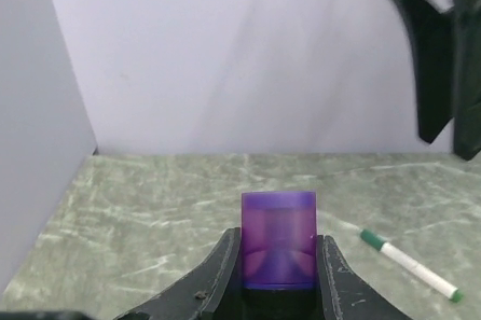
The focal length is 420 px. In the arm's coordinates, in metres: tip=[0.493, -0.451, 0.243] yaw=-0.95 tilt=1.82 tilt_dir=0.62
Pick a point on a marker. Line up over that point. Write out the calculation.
Marker: pixel (370, 238)
Going straight down, the gripper lands: below the picture
Offset right in the picture ≈ 0.075 m
Offset up in the picture ≈ 0.234 m
Picture right, in the arm's axes = (cos(yaw), sin(yaw)) = (cos(-0.95), sin(-0.95)) = (0.582, -0.813)
Picture up, in the arm's axes = (-sin(yaw), cos(yaw)) = (0.813, 0.582)
Move = offset right · picture right + offset up · picture up = 0.075 · (0.582, -0.813) + 0.234 · (0.813, 0.582) = (0.234, 0.075) m
Target = tip + move = (0.493, -0.451) + (0.234, 0.075) = (0.727, -0.376) m
Length of the move = √(0.234² + 0.075²) = 0.246 m
Already lined up (within 0.02 m)? 0.246 ≥ 0.02, so no
